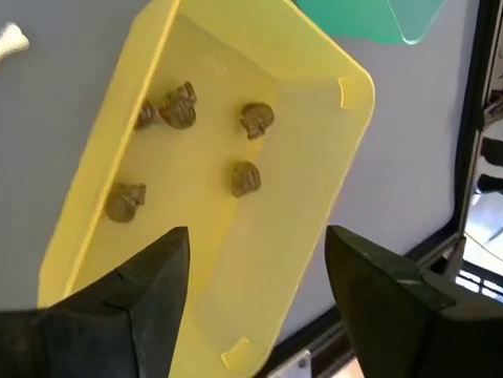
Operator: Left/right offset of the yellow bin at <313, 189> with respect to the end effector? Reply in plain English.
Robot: The arm's lateral step to align the jaws with the yellow bin at <313, 189> is 3.9 centimetres right.
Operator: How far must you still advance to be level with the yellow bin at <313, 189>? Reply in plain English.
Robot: The forward distance from the fingertips along the gripper's axis to the yellow bin at <313, 189> is 9.1 centimetres.
